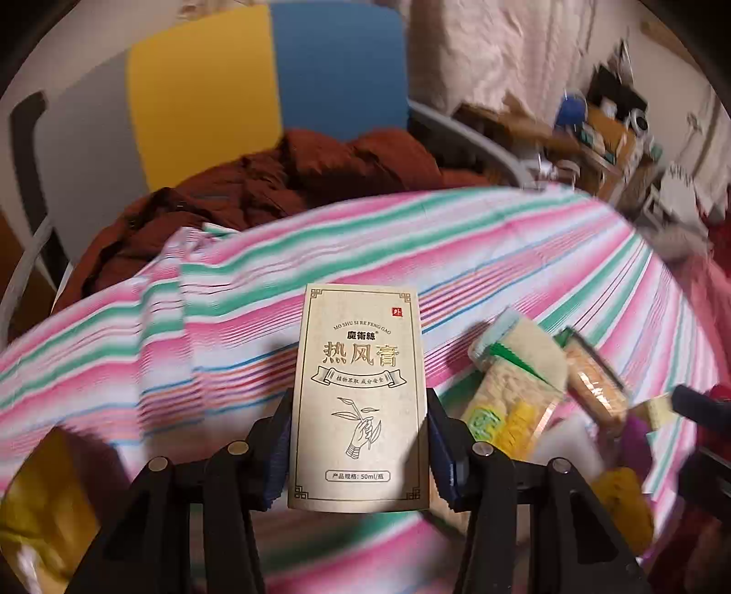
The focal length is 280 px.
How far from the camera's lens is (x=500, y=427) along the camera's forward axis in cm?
13.0

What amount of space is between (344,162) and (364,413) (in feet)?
1.144

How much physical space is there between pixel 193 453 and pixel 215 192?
1.759 feet

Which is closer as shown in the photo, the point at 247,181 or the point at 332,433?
the point at 332,433

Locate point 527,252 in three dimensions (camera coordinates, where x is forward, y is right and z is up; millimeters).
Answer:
(270, 188, 75)

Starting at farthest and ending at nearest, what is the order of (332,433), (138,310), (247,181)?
(247,181)
(138,310)
(332,433)

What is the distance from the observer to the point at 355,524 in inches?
5.05

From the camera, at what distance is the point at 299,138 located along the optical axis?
47.1 centimetres

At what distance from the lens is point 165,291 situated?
208 millimetres

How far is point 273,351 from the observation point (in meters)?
0.188

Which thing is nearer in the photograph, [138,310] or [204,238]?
[138,310]

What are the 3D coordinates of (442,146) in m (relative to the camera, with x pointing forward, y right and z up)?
(0.664, 0.233, 0.487)

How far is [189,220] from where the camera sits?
38.7 centimetres

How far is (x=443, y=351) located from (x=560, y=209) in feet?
1.171

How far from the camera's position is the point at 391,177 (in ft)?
1.008

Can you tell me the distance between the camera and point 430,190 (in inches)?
12.15

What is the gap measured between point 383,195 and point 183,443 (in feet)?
1.065

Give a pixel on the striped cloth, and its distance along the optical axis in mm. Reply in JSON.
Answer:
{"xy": [457, 247], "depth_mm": 260}

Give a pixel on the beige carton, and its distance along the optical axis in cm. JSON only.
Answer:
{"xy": [360, 393], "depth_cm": 10.3}
